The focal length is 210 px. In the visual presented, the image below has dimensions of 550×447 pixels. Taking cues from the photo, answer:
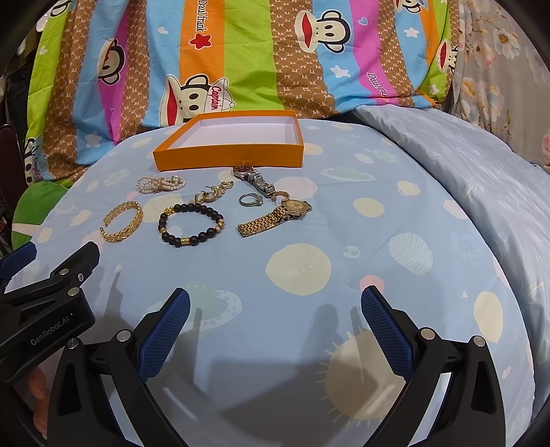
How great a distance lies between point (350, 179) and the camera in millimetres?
254

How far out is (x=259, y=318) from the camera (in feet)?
0.43

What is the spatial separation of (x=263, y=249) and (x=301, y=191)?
9.2 centimetres

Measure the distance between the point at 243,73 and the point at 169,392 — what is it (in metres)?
0.67

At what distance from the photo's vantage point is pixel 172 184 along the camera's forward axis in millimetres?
236

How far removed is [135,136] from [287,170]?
0.46 metres

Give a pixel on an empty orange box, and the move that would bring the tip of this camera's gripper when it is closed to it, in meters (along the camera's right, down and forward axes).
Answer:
(226, 158), offset (-0.066, -0.131, 0.134)

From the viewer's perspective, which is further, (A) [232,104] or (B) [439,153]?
(A) [232,104]

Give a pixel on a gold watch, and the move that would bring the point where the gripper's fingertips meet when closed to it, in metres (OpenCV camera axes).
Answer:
(275, 216), offset (-0.001, -0.050, 0.066)

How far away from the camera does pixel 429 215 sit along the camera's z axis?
20.7 centimetres

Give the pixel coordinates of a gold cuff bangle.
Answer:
(122, 222)

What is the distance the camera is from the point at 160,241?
0.586ft

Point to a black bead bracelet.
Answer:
(191, 223)

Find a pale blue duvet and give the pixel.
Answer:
(464, 164)

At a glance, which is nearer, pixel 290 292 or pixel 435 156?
pixel 290 292

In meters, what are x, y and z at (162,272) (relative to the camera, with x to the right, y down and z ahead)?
(-0.093, 0.034, 0.155)

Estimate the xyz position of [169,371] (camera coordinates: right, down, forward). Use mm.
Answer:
(-67, 89, 101)

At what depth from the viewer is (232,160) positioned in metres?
0.27

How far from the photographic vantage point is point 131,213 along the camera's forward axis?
209 mm

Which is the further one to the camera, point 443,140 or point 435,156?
point 443,140

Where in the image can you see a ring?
(250,200)

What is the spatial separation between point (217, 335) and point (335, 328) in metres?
0.08

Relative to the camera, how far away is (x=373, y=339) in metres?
0.12
